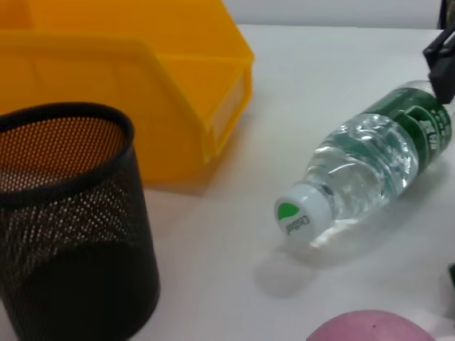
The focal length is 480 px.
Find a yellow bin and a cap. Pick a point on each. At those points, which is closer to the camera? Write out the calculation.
Yellow bin: at (80, 52), depth ≈ 31.8 cm
Cap: at (303, 213), depth ≈ 27.6 cm
Compare the depths: 27.6 < 31.8
Answer: cap
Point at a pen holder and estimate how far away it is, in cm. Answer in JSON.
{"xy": [80, 279], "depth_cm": 22.4}
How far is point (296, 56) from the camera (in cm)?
60.7
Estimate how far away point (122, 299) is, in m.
0.242
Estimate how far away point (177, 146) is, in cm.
34.0
